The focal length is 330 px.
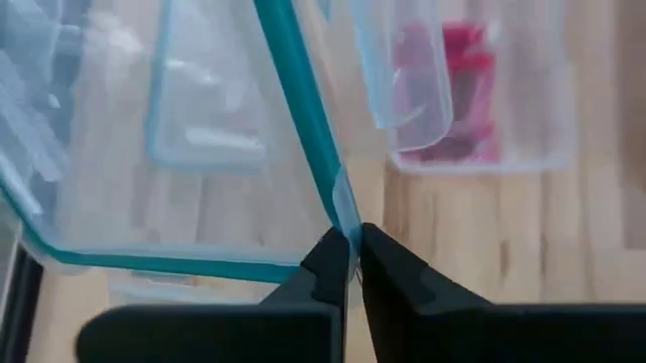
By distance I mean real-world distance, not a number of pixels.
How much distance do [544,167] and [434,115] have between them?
0.139 meters

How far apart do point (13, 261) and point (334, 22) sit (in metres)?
0.492

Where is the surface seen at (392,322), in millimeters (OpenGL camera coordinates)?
(14, -29, -68)

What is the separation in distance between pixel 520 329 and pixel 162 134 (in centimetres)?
42.3

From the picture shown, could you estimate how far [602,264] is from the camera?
35.4 centimetres

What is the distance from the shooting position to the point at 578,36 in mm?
394

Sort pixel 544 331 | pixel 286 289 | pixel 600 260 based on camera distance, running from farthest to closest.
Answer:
pixel 600 260 > pixel 286 289 > pixel 544 331

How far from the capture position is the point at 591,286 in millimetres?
351

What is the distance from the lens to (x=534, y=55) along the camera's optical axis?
0.395m

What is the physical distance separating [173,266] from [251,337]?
0.497ft

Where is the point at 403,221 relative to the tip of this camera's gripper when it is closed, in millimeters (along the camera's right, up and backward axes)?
(79, -23, -266)

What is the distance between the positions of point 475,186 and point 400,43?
19.8 centimetres

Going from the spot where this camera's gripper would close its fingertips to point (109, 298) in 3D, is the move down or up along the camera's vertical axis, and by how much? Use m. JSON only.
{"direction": "down", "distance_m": 0.118}

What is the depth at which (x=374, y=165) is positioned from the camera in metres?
0.388

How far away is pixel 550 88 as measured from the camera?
387 millimetres

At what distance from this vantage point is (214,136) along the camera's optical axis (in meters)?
0.380

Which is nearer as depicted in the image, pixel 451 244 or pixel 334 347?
pixel 334 347

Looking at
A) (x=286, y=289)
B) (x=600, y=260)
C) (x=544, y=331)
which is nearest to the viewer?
(x=544, y=331)

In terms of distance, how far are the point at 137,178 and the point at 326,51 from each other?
0.284 meters

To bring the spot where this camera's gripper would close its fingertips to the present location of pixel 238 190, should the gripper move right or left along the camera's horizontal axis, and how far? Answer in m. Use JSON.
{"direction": "left", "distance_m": 0.111}

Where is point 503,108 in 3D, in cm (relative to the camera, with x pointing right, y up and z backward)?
(21.2, 9.1, -38.7)

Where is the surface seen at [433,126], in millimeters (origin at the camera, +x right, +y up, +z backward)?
(129, 70, -390)

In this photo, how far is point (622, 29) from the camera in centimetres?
39.2

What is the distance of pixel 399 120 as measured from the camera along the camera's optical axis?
39.4 centimetres

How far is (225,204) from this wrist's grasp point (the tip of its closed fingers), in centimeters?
30.4

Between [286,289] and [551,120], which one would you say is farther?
[551,120]
